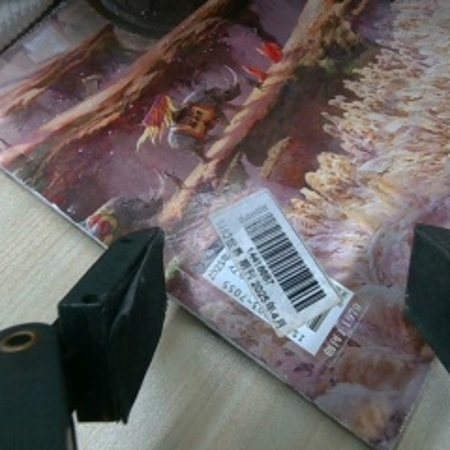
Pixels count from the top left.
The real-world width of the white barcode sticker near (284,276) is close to 19 millimeters.
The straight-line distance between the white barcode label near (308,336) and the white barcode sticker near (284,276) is 17 millimeters.
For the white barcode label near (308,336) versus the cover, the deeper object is the cover.
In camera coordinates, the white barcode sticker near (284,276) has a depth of 110 millimeters.
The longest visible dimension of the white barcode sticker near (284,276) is 39 millimeters.
